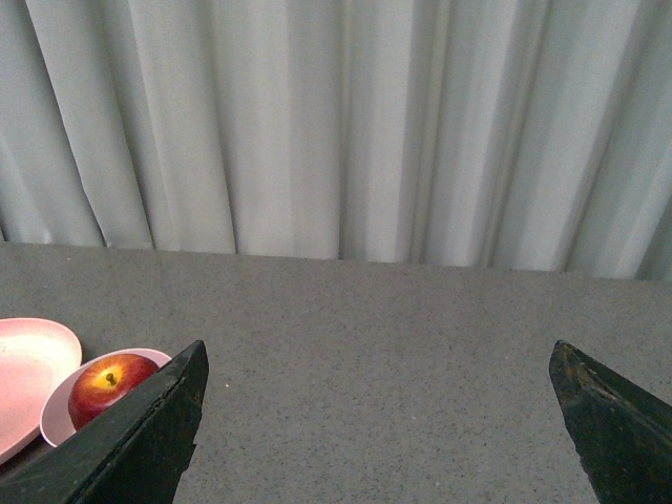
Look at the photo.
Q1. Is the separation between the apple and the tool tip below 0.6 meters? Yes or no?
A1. Yes

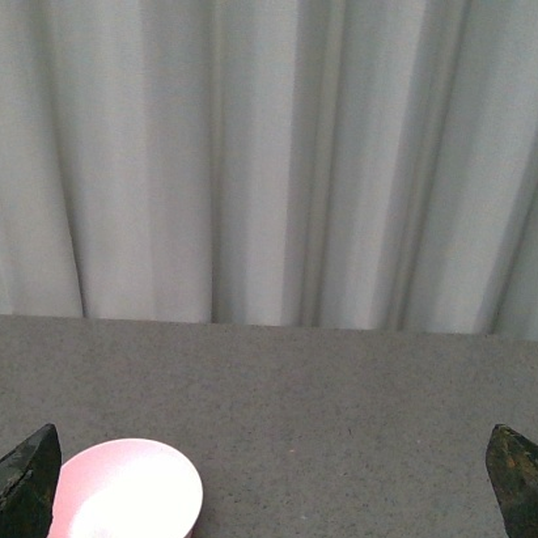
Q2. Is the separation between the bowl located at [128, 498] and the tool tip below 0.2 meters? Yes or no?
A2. No

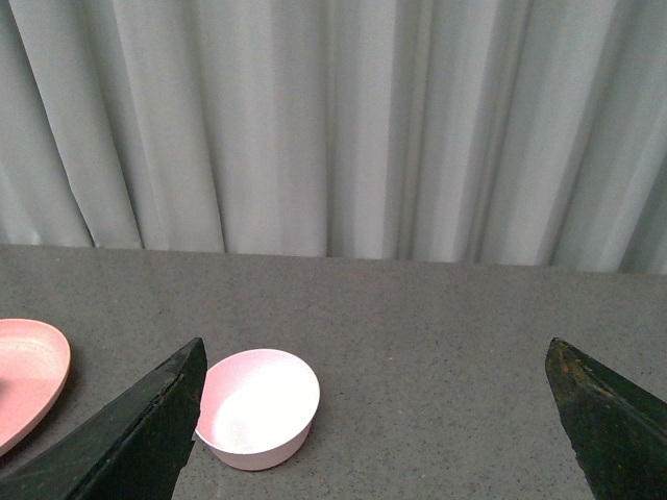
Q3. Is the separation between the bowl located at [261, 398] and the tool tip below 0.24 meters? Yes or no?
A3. No

